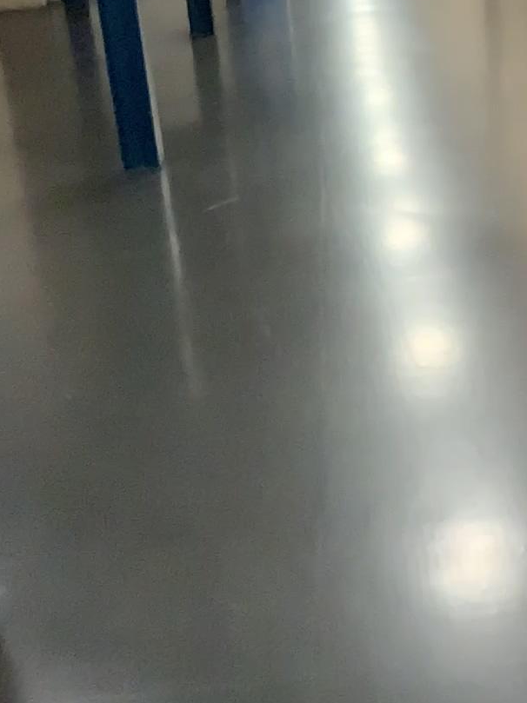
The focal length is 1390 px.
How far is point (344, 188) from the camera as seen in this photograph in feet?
16.1

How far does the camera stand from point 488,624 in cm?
242

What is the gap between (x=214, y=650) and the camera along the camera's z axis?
2458 millimetres

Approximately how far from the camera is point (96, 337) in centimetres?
389

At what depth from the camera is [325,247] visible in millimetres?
4386

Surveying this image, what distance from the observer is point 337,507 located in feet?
9.46

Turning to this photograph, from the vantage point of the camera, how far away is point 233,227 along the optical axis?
15.3 feet

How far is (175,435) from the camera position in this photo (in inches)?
129
